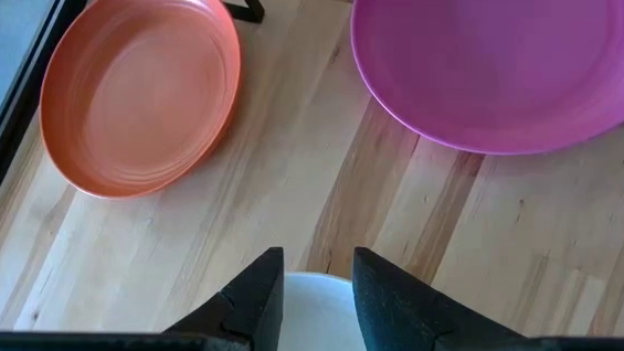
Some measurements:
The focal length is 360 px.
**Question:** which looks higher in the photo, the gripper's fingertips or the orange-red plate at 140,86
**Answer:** The orange-red plate at 140,86.

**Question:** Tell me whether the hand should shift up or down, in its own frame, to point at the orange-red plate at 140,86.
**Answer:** Up.

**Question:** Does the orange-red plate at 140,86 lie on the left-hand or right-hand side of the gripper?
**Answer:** Left.

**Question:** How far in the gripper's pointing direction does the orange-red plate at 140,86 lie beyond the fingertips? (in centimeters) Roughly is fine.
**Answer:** 25 centimeters.

